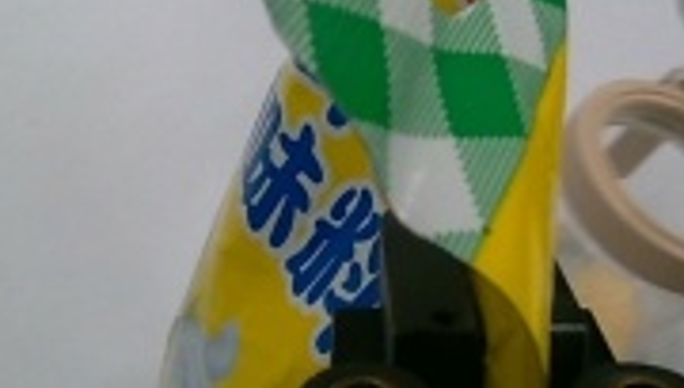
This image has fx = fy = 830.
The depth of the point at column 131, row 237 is 29.5 centimeters.
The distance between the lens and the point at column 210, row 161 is 32.7 centimeters.
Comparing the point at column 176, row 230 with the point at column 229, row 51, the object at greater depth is the point at column 229, row 51.
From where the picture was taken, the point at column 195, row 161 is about 32.5 centimeters away.
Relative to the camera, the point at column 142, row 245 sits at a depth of 29.5 centimeters.
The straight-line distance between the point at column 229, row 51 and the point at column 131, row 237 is 10.8 centimeters.
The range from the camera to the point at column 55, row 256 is 28.2 centimeters.
